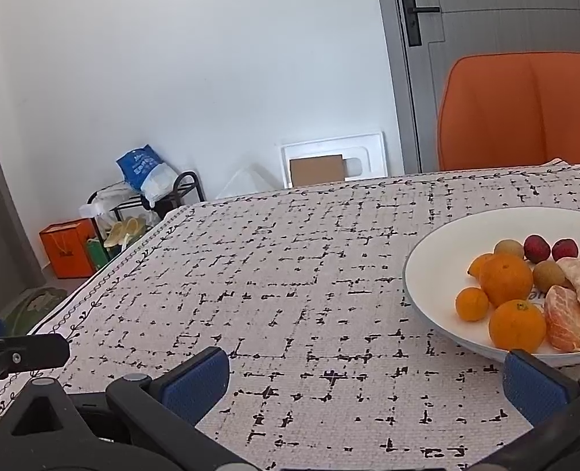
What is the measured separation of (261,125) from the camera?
6.298 ft

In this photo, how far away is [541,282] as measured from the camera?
0.282m

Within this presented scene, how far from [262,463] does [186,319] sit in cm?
19.9

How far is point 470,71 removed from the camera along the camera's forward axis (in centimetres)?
75.5

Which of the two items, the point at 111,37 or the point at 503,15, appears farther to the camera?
the point at 111,37

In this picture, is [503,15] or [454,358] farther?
[503,15]

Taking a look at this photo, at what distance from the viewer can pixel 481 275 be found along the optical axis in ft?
0.969

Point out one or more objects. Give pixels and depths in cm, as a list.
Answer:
- largest (506, 277): 27.5 cm
- white bowl (426, 266): 32.7 cm
- patterned tablecloth (329, 283): 39.5 cm

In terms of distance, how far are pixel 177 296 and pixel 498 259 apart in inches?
12.22

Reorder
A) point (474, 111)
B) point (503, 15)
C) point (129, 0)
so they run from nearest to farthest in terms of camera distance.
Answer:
point (474, 111), point (503, 15), point (129, 0)

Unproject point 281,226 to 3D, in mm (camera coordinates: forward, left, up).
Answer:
(544, 10, 12)

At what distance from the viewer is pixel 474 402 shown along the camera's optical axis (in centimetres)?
22.7

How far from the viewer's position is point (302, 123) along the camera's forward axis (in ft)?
6.097

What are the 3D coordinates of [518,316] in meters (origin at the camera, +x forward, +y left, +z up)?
(0.232, -0.139, -0.050)

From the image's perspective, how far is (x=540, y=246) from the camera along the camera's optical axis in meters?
0.313

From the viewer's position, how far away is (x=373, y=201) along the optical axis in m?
0.545

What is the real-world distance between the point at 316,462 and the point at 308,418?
3.7cm

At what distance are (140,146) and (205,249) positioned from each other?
1.817m
